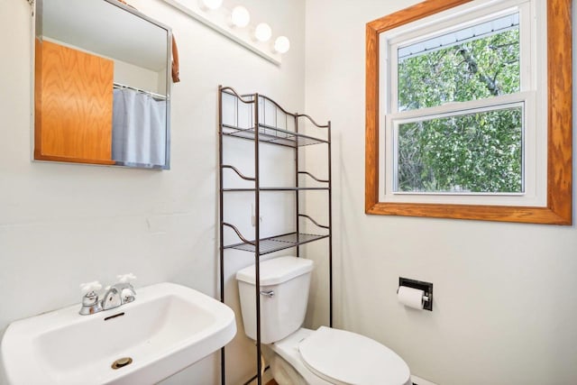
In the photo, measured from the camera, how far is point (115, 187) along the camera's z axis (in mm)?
957

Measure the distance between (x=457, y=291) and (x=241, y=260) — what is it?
110cm

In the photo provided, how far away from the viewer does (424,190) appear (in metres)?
1.50

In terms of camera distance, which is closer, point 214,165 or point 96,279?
point 96,279

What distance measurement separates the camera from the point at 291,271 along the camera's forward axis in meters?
1.36

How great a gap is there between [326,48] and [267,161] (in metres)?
0.88

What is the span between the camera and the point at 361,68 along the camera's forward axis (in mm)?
1621

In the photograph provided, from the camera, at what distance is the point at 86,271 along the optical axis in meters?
0.89

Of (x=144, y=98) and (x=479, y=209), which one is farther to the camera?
(x=479, y=209)

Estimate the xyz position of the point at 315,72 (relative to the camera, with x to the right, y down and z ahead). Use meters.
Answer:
(0.19, -0.82, 1.82)

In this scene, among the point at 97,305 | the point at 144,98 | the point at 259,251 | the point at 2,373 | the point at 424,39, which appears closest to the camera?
the point at 2,373

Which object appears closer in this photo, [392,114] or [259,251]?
[259,251]

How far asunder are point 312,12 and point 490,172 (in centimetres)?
150

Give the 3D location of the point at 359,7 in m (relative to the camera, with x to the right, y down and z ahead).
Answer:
(0.43, -1.13, 1.63)

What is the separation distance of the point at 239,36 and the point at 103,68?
0.71 metres

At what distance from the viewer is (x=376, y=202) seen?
1.59 meters

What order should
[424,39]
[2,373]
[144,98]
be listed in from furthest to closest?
1. [424,39]
2. [144,98]
3. [2,373]

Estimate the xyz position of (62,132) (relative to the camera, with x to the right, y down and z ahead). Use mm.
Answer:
(-705, -189, 834)

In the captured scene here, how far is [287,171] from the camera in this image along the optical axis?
1.72 meters

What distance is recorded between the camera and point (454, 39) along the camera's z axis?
143 cm

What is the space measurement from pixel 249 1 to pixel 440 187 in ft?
4.78

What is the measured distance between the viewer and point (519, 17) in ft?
4.09

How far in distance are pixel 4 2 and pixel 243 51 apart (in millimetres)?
906
